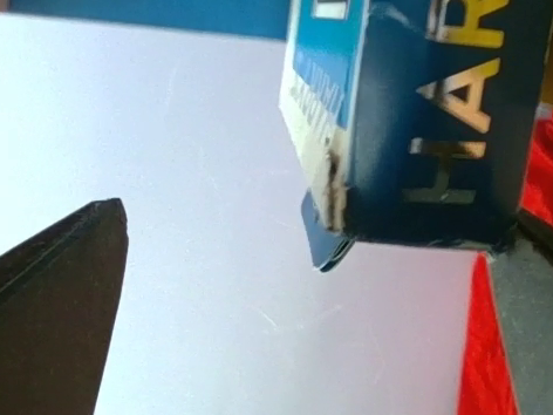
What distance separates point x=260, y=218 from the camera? 70.8 cm
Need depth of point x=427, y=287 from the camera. 75.5 cm
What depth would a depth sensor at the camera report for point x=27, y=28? 62.9 cm
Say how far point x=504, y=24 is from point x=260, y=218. 60.0 cm
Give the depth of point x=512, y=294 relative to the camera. 13.4 cm
